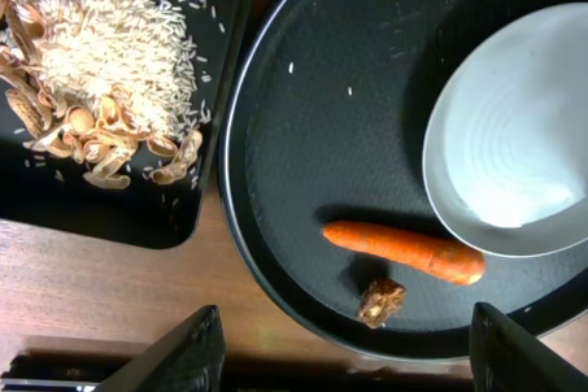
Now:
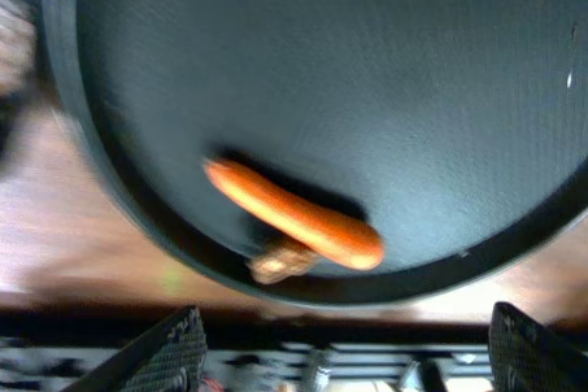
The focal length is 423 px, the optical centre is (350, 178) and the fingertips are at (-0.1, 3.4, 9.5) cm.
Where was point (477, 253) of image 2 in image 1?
[539, 308]
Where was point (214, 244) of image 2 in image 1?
[314, 301]
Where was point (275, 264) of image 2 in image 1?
[373, 309]
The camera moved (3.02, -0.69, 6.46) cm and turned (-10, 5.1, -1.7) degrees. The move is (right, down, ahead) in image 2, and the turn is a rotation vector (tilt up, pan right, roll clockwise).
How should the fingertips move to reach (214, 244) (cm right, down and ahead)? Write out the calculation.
In image 1: (314, 301)
Lens distortion: small
Corrected for the turn = (314, 301) rotated by (10, -5.1, 1.7) degrees = (275, 223)
Shift in x = 275 − 214 = 61 px
Pixels from centre = 275 − 350 = -75 px
Depth = (focal length × move right − pixels from centre × move ahead) ÷ shift = (423 × 3.02 − (-75) × 6.46) ÷ 61 = (1277.46 − (-484.5)) ÷ 61 = 1761.96 ÷ 61 = 28.9 cm
Right of the camera = (x − centre x) × depth ÷ focal length = (214 − 350) × 28.9 ÷ 423 = -9.3 cm
Down from the camera = (y − centre y) × depth ÷ focal length = (244 − 178) × 28.9 ÷ 423 = 4.5 cm
From the fingertips = (right, down, depth) − fingertips = (-9.3, 4.5, 28.9) − (-0.1, 3.4, 9.5) = (-9.2, 1.1, 19.4) cm
Between the fingers? no
